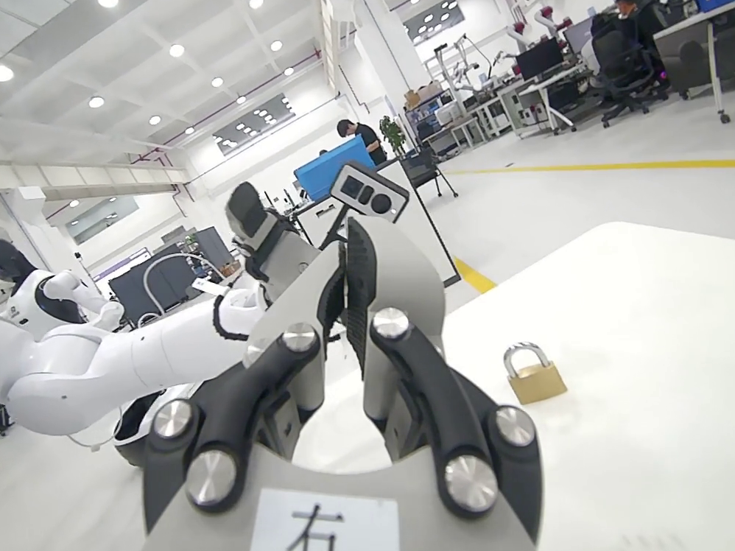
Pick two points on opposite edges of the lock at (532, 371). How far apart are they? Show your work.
Actual span ≈ 4.3 cm
Endpoints: (509, 383), (552, 362)
Span in the image = sqrt((552 - 509)^2 + (383 - 362)^2) = 48 px
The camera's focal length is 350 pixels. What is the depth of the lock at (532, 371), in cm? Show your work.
Depth = focal length * actual span / span in the image = 350 * 4.3 / 48 = 31.4 cm
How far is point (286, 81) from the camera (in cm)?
640.5
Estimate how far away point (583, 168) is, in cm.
280.6
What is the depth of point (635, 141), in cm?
269.9
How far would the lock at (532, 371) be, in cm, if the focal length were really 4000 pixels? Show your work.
Depth = focal length * actual span / span in the image = 4000 * 4.3 / 48 = 358.3 cm
